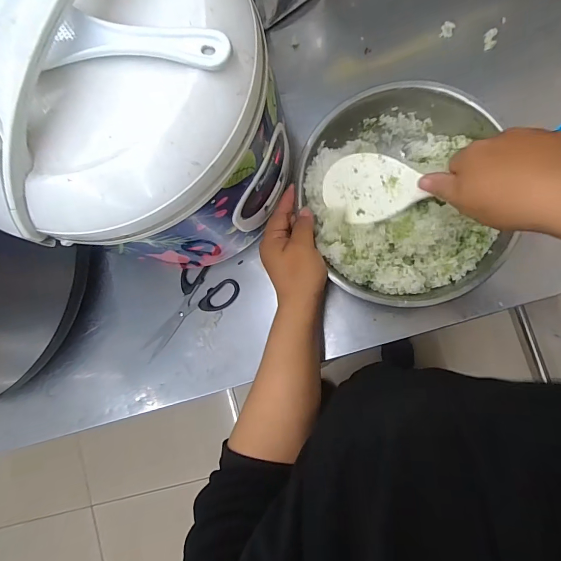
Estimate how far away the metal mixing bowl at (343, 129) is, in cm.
40.0
